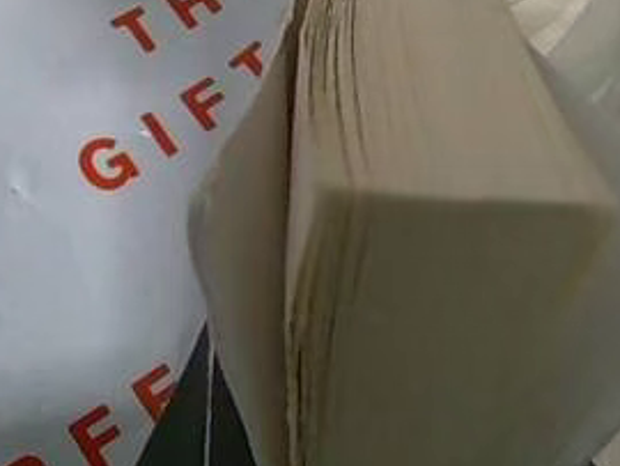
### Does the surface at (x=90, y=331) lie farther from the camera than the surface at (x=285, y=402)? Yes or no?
yes

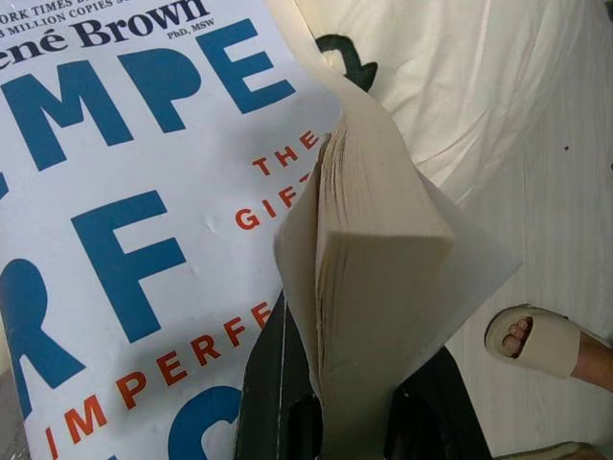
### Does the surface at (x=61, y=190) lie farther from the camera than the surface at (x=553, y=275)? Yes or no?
no

